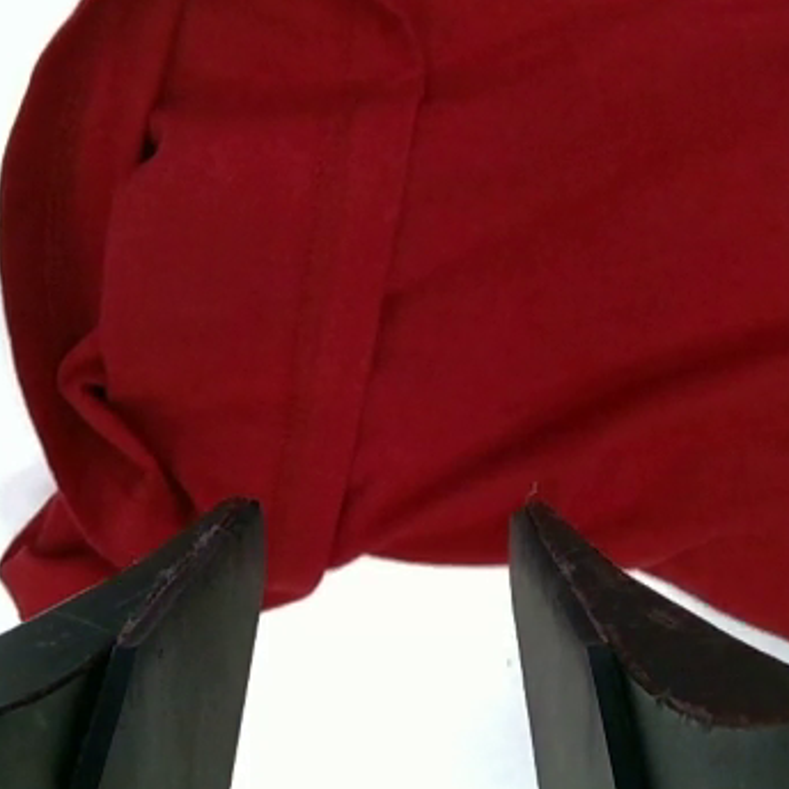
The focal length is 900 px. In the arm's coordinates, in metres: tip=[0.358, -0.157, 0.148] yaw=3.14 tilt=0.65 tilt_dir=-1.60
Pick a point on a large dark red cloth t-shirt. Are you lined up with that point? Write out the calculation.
Large dark red cloth t-shirt: at (686, 196)
Going straight down, the gripper lands at: (394, 370)
Gap right in the picture ≈ 0.083 m
Gap up in the picture ≈ 0.050 m
Picture right, in the arm's axes = (cos(yaw), sin(yaw)) = (cos(3.14), sin(3.14)) = (-1.000, 0.002)
Picture up, in the arm's axes = (-sin(yaw), cos(yaw)) = (-0.002, -1.000)
Move = gap right × picture right + gap up × picture up = 0.083 × (-1.000, 0.002) + 0.050 × (-0.002, -1.000) = (-0.083, -0.050) m
Target = tip + move = (0.358, -0.157) + (-0.083, -0.050) = (0.275, -0.207) m
Length of the move = √((-0.083)² + (-0.050)²) = 0.097 m
Lined up (within 0.02 m)? 0.097 ≥ 0.02, so no
